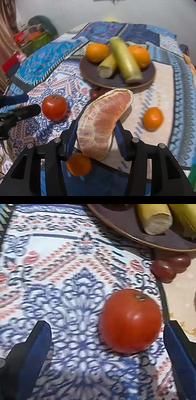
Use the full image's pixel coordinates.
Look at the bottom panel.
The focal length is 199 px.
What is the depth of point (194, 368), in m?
0.070
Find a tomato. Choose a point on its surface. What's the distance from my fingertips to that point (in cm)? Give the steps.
Where the fingertips would meet: at (107, 324), depth ≈ 13.1 cm
Tomato: at (130, 320), depth ≈ 12.7 cm
Forward = object depth − fingertip depth = 12.7 − 13.1 = -0.4 cm
Right of the fingertips ≈ 1.5 cm
Down from the fingertips ≈ -0.3 cm
Total distance = √(forward² + right² + down²) = √((-0.4)² + 1.5² + (-0.3)²) = 1.6 cm
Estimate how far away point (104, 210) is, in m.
0.232
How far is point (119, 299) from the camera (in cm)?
13.7
